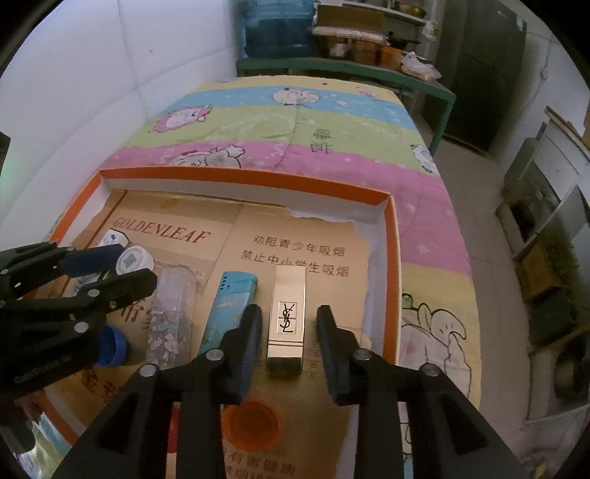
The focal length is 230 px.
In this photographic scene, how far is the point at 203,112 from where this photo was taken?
307 millimetres

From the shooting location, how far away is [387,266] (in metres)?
0.128

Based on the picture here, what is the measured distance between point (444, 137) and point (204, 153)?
76.14 inches

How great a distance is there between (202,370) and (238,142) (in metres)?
0.243

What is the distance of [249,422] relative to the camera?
0.091m

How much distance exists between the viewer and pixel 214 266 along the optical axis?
0.147m

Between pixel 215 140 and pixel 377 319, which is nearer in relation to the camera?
pixel 377 319

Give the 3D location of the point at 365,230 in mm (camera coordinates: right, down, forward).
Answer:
(54, -16, 159)

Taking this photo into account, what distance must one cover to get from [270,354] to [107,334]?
111 mm

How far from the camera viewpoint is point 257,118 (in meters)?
0.278

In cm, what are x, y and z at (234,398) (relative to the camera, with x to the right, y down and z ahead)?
(-1.9, 4.9, 6.3)

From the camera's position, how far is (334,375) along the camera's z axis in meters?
0.073

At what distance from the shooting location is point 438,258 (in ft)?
0.509

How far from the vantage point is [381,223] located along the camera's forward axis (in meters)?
0.149

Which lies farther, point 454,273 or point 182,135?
point 182,135

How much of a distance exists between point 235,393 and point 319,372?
0.204ft

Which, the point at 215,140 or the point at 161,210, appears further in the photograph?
the point at 215,140
